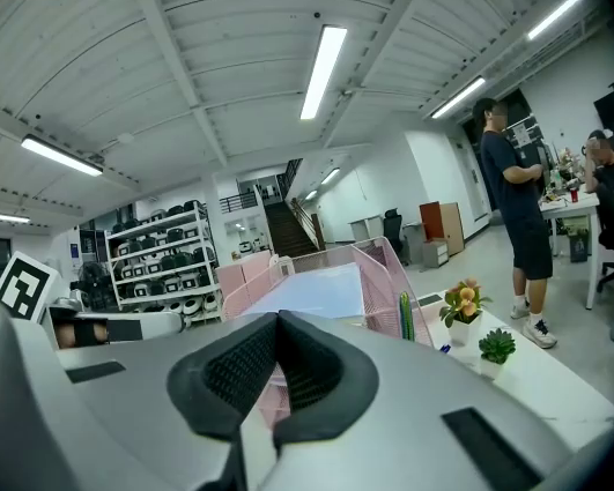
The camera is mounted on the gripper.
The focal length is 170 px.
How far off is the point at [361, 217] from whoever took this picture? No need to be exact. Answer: The camera is 4.7 m from the point at [361, 217].
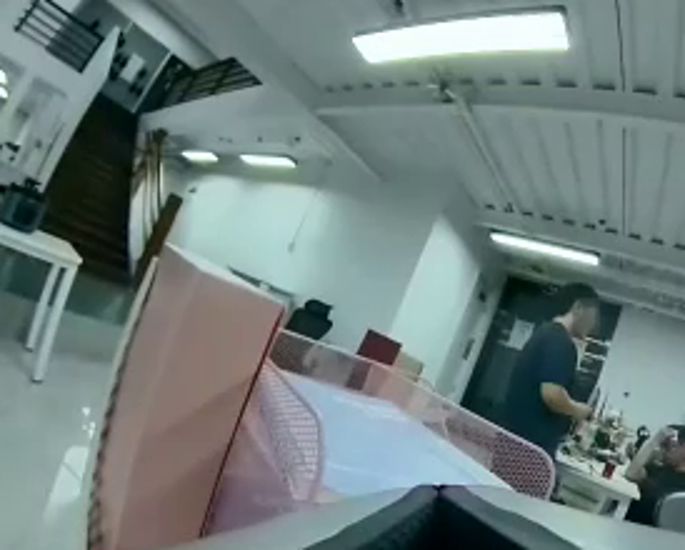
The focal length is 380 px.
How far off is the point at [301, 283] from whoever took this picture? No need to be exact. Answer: The camera is 4.4 m from the point at [301, 283].
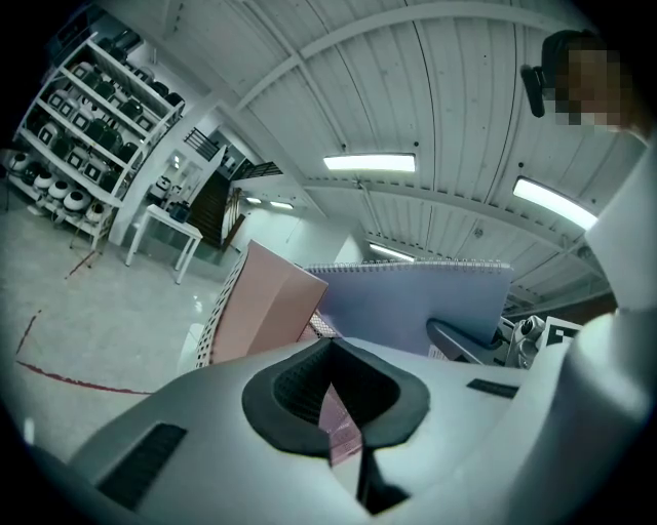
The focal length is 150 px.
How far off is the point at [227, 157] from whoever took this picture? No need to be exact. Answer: The camera is 6.5 m from the point at [227, 157].
